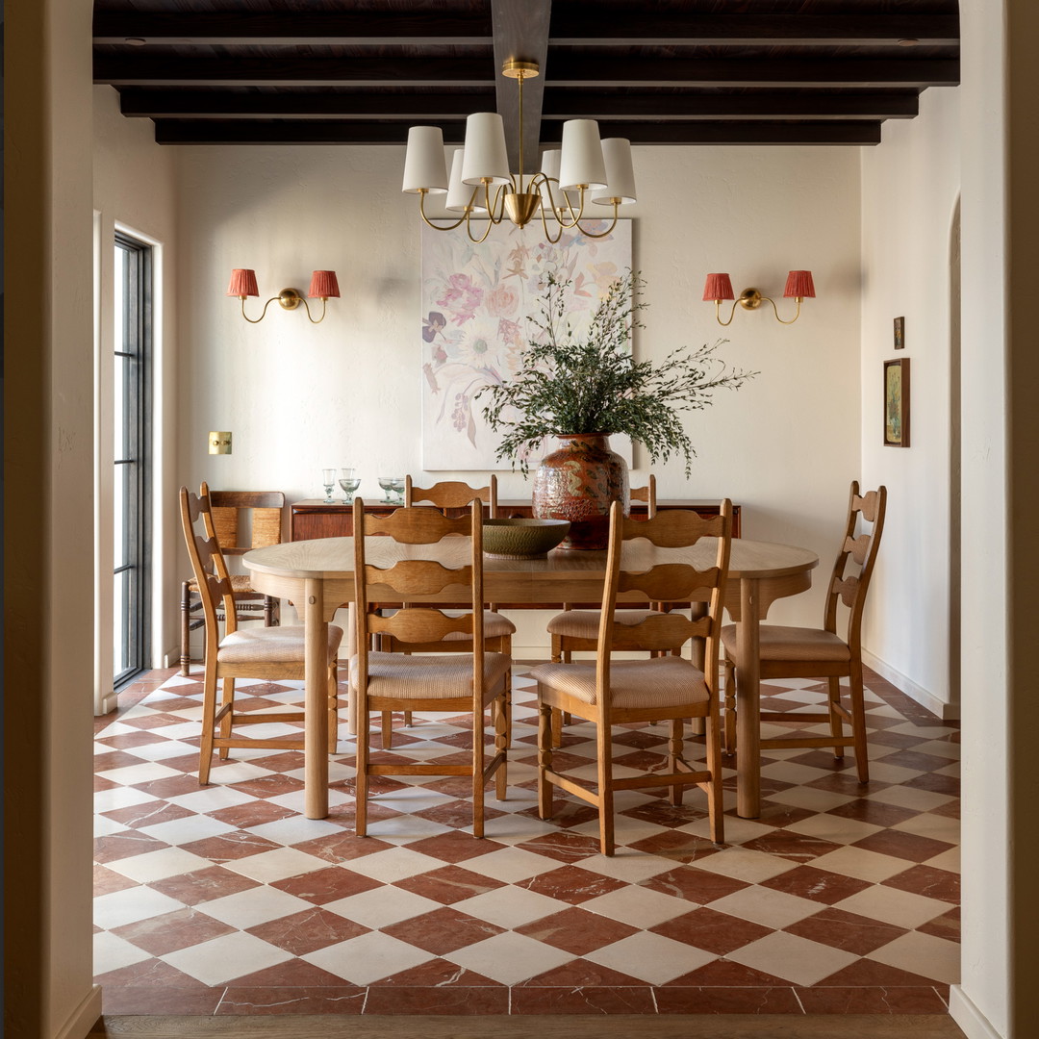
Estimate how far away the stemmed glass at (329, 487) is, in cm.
632.8
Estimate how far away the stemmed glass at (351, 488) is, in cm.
626.2
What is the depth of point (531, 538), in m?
4.004
